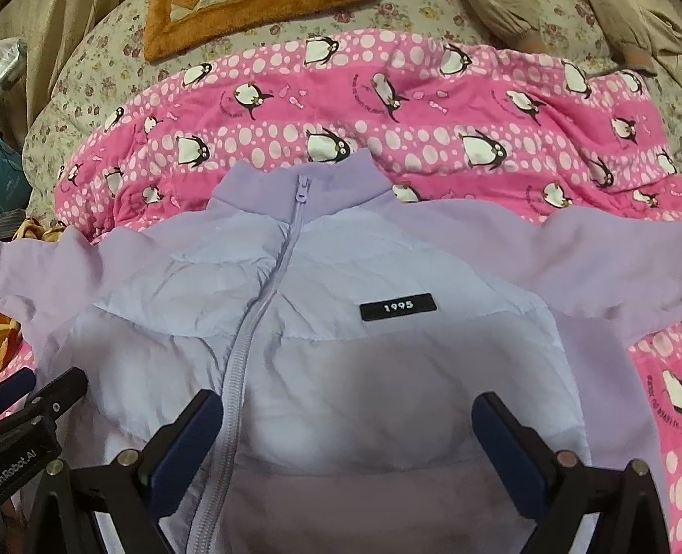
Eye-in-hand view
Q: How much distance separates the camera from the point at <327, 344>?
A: About 15.3 centimeters.
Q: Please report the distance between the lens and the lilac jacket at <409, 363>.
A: About 13.6 centimeters.
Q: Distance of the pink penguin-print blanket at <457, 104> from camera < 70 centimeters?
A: Yes.
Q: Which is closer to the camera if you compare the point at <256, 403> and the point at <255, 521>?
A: The point at <255, 521>.
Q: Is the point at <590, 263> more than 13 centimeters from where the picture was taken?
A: Yes.
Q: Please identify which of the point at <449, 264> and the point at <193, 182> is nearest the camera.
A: The point at <449, 264>.
